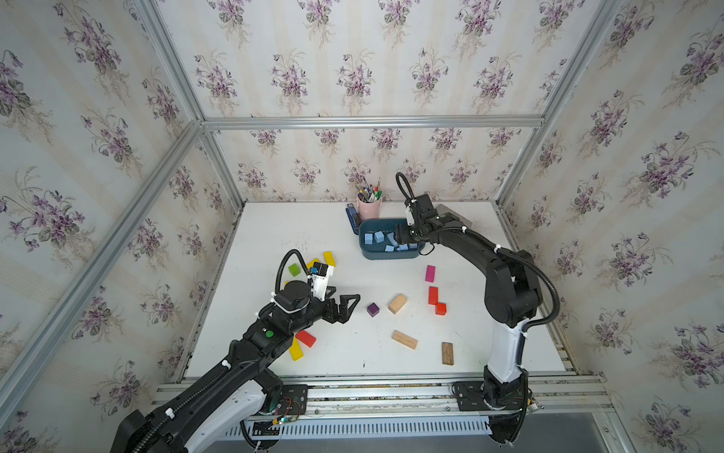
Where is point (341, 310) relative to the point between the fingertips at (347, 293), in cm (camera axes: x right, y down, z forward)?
-0.8, 1.8, -9.9
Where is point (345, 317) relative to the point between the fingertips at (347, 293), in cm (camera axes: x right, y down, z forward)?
0.1, 3.5, -9.7
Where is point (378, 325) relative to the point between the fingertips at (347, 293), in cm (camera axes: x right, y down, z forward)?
9.2, 12.8, 11.1
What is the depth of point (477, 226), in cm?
115.3
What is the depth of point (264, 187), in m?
1.200
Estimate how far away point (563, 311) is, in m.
0.920
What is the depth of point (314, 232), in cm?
111.7
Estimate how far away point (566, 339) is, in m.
0.901
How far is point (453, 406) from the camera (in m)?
0.740
